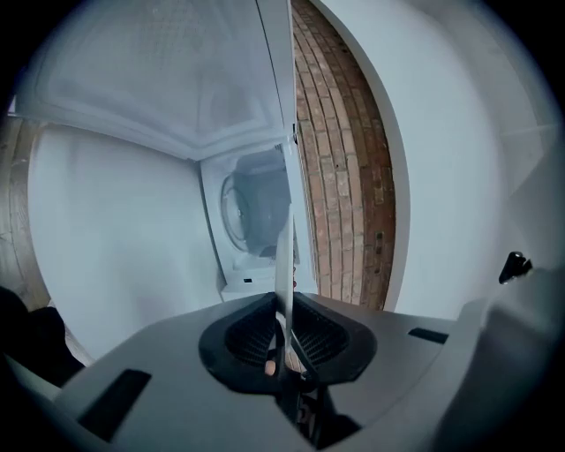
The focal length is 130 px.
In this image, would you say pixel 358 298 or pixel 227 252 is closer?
pixel 227 252

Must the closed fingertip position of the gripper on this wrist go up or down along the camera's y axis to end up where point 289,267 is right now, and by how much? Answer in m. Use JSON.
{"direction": "up", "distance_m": 0.021}

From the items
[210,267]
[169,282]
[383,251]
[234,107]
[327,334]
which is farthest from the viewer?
[383,251]

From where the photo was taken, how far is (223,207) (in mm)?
330

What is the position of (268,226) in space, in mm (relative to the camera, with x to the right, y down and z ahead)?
(-56, 0, 516)

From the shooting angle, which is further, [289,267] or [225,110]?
[225,110]

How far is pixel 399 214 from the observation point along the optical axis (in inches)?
18.63

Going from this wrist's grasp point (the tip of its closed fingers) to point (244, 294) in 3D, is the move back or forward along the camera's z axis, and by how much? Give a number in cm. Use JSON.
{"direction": "forward", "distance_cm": 18.9}

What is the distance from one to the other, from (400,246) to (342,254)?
0.885ft

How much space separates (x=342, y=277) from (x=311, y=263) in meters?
0.438

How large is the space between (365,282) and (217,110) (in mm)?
850

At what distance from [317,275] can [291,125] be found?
62.3 centimetres

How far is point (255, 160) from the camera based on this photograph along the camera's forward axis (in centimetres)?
39.5

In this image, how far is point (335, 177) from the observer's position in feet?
1.766

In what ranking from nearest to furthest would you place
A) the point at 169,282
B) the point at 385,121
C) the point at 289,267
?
1. the point at 289,267
2. the point at 169,282
3. the point at 385,121

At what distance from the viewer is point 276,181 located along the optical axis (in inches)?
19.61

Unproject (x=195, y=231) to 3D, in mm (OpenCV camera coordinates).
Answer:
(-200, 12, 273)

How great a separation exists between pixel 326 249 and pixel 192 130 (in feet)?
2.034

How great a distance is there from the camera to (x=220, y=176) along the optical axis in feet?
1.055

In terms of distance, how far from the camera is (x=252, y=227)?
515mm

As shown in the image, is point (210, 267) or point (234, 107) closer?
point (234, 107)

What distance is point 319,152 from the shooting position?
0.523 meters

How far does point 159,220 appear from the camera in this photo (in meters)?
0.182

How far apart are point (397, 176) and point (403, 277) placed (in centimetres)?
44.6

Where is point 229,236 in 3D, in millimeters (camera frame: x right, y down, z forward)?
(-141, 25, 333)

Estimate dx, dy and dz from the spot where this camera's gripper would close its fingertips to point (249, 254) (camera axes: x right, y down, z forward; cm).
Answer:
(-11.4, 3.5, 29.8)

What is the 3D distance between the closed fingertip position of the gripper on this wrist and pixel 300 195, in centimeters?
20.4
